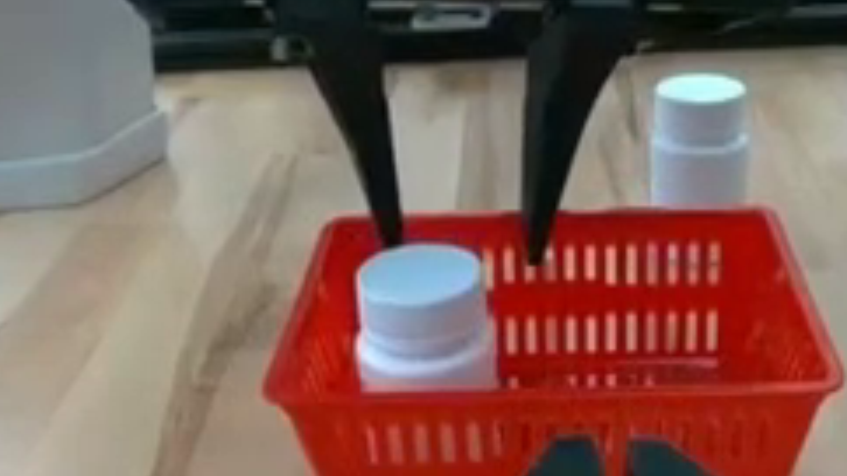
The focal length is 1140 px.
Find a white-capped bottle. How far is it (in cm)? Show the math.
Pixel: (698, 138)
Endpoints: (652, 141), (747, 141)
Apparent size = 747 − 652 = 95 px
True size ≈ 3.8 cm
Distance = focal length × true size / apparent size = 1140 × 3.8 / 95 = 45.6 cm
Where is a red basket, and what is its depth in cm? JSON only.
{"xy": [659, 334], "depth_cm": 40.0}
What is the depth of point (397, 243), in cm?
35.5
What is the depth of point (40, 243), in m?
0.521
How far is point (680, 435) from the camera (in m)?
0.310
